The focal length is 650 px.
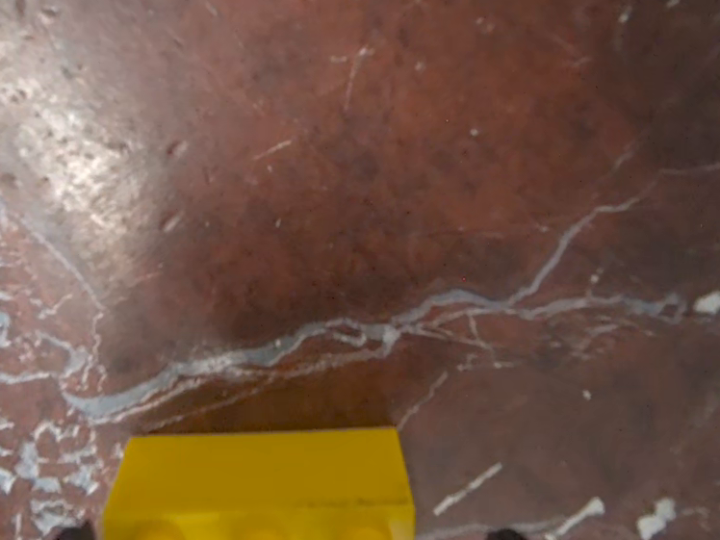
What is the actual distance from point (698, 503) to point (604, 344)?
0.037m

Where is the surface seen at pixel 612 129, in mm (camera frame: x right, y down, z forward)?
(39, -21, 106)

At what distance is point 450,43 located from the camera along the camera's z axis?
9.9cm

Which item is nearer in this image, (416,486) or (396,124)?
(396,124)

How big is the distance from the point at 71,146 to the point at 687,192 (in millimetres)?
99

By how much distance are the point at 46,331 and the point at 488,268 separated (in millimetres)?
76

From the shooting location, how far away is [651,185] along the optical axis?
11.0 centimetres

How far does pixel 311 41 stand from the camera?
96mm

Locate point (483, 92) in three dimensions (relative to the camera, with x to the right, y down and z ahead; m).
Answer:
(0.019, -0.026, 0.102)

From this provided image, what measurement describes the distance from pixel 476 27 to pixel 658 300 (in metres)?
0.054

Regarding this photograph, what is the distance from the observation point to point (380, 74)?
99 mm

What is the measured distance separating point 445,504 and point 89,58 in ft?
0.318

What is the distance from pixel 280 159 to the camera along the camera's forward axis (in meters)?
0.103

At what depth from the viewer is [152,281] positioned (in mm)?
108

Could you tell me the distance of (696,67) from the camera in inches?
4.10

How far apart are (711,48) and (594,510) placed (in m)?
0.079

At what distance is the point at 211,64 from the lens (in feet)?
0.315

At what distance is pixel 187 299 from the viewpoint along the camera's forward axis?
11.0cm

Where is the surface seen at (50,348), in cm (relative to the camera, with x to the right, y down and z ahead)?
(-5.4, 1.3, 11.0)

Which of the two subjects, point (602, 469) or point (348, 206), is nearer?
point (348, 206)
